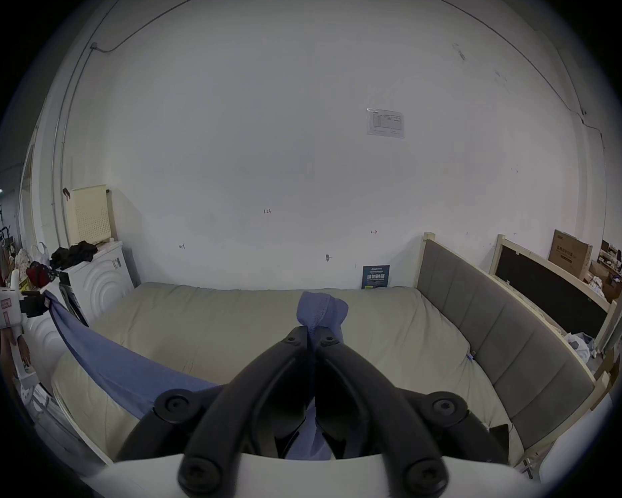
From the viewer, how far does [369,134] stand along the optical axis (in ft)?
2.987

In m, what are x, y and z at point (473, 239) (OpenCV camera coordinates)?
(1.217, -0.072, 1.083)

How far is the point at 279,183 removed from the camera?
101.3 cm

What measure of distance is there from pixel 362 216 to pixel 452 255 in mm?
541

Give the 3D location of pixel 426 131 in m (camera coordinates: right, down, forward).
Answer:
(0.704, -0.726, 0.879)

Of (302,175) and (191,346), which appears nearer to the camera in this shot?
(191,346)

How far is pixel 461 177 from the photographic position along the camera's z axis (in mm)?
952

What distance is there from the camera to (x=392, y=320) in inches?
32.14

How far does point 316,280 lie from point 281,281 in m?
0.225

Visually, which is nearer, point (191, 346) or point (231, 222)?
point (191, 346)

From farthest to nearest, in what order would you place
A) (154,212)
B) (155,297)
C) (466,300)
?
(154,212)
(155,297)
(466,300)

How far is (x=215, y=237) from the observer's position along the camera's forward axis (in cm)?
111.3

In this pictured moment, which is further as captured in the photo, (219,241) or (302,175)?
(219,241)

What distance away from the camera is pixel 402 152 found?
0.935 meters

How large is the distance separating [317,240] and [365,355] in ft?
2.224

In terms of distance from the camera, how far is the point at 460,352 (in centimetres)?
51.7

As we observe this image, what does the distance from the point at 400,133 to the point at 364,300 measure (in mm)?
993

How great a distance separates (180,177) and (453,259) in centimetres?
163.5

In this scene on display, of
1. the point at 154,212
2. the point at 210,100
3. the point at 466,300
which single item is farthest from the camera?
the point at 154,212

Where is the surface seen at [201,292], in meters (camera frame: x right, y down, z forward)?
(-0.711, 0.278, 1.084)

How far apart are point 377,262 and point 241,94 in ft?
4.382

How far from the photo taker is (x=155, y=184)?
1000mm

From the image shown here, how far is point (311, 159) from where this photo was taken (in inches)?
38.12
